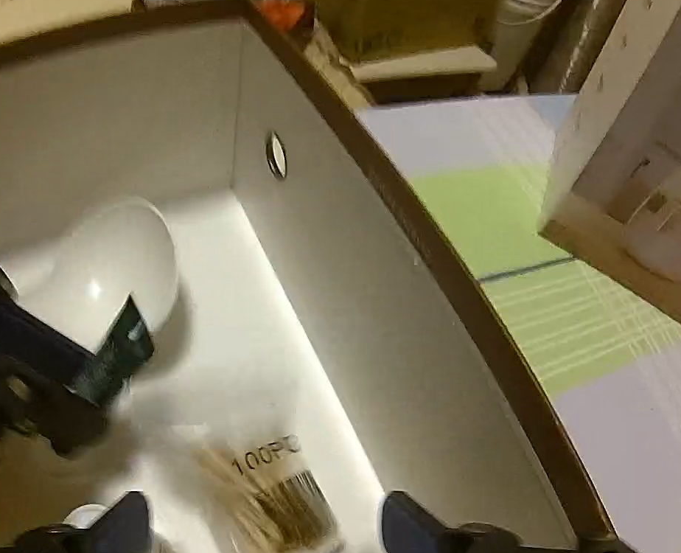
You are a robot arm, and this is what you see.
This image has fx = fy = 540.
nearer to lens (the spot at x=616, y=206 / the spot at x=432, y=225): the spot at x=432, y=225
far object the spot at x=56, y=237 vs the spot at x=278, y=46: the spot at x=56, y=237
the spot at x=655, y=152 depth estimate: 248 millimetres
the spot at x=446, y=266 distance to camera: 147 millimetres
depth of the spot at x=194, y=394: 224 millimetres
